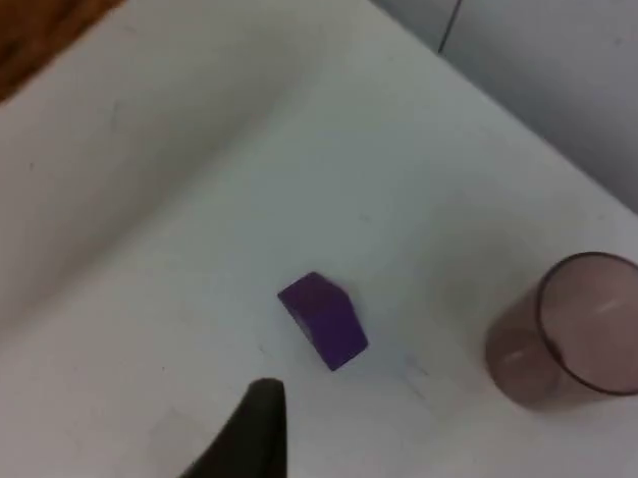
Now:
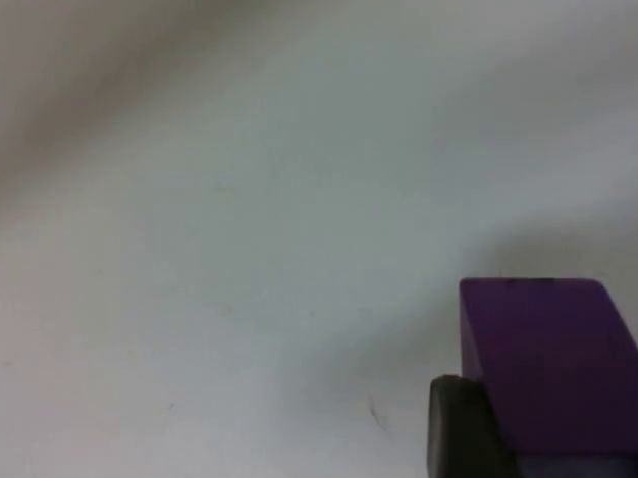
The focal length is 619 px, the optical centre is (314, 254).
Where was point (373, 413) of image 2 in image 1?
[260, 351]
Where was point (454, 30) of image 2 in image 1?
[261, 186]
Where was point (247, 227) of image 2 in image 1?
[187, 282]
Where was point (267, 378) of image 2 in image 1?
[209, 346]
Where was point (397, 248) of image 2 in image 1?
[256, 278]
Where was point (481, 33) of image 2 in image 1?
[273, 186]
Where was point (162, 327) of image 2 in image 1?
[155, 334]
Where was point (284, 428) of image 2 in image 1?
[221, 366]
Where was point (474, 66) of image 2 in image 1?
[273, 199]
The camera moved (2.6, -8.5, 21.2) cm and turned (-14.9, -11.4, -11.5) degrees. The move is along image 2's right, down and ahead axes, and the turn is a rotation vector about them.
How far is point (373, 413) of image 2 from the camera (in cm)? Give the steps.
Same point in image 1: (260, 351)
Lens distortion: small
Corrected for the turn = (260, 351) rotated by (14.9, 11.4, 11.5) degrees = (381, 189)
Parallax in y = 189 - 413 = -224 px
Pixels from centre = 189 - 254 = -65 px
Depth = (focal length · move down - pixels from centre · move ahead) / parallax = (619 · (-8.5) - (-65) · 21.2) / (-224) = (-5261.5 - (-1378)) / (-224) = -3883.5 / (-224) = 17.3 cm
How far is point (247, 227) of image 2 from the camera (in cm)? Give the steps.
Same point in image 1: (187, 282)
Lens distortion: small
Corrected for the turn = (187, 282) rotated by (14.9, 11.4, 11.5) degrees = (323, 107)
Parallax in y = 107 - 227 = -120 px
Pixels from centre = 107 - 254 = -147 px
Depth = (focal length · move down - pixels from centre · move ahead) / parallax = (619 · (-8.5) - (-147) · 21.2) / (-120) = (-5261.5 - (-3116.4)) / (-120) = -2145.1 / (-120) = 17.9 cm
